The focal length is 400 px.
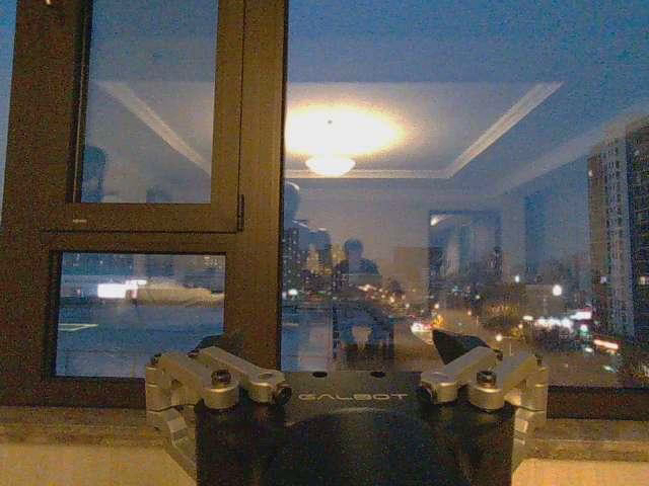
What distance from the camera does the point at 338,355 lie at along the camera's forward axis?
745mm
